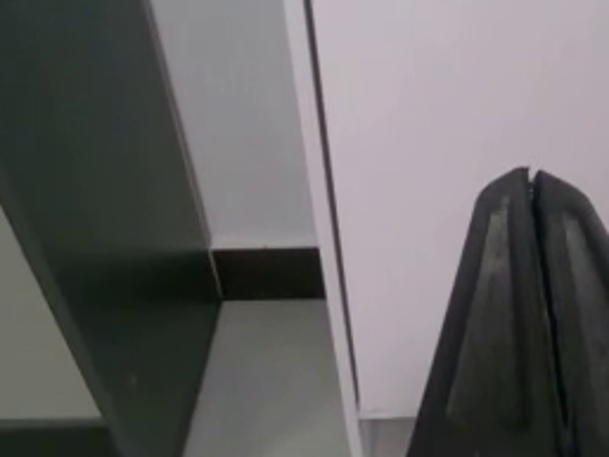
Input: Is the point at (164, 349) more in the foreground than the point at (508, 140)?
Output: No
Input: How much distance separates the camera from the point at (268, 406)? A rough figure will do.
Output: 64 centimetres
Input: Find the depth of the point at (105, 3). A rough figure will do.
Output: 49 centimetres
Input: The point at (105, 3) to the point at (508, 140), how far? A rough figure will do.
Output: 27 centimetres
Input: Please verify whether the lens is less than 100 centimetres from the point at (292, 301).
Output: Yes
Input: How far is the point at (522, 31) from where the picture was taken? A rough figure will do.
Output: 30 centimetres
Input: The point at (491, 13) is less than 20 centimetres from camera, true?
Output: No
